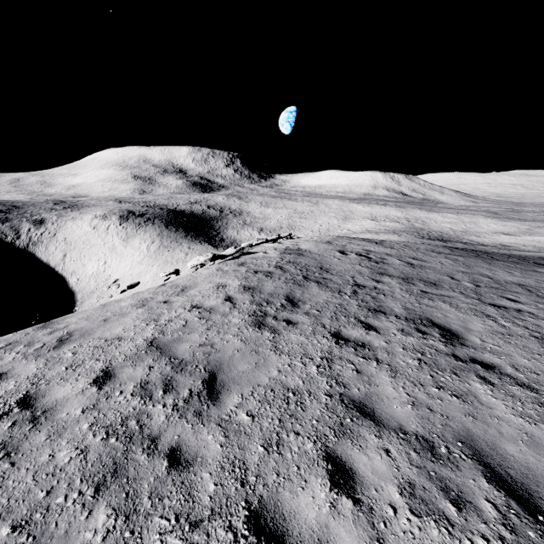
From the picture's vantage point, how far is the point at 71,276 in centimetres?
5988

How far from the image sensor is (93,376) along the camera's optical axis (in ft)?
15.8

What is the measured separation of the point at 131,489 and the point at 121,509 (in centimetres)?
20

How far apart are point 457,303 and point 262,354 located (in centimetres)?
678

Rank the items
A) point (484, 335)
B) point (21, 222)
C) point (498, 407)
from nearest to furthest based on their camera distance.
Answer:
point (498, 407), point (484, 335), point (21, 222)

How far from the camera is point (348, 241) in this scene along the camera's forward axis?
19594 millimetres

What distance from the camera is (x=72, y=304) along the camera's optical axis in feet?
174

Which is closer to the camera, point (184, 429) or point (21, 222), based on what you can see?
point (184, 429)

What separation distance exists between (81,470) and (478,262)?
56.6 feet

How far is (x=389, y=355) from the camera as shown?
5.68 meters

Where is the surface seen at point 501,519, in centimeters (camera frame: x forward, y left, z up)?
(285, -240, -259)

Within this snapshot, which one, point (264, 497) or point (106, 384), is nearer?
point (264, 497)

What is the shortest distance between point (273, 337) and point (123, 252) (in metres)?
68.3

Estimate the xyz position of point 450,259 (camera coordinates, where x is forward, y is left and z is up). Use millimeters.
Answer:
(14445, -9502, 655)

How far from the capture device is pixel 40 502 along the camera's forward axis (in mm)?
2887

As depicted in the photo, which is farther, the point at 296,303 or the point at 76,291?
the point at 76,291

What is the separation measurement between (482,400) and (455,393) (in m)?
0.38

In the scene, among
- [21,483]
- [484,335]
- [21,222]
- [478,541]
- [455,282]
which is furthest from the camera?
[21,222]

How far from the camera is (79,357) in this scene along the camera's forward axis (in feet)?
18.0

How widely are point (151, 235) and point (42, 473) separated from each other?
238 feet

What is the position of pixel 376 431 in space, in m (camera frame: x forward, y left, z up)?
(3.87, -1.49, -2.27)

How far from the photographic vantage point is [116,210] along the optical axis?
3113 inches

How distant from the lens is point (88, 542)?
2576 millimetres
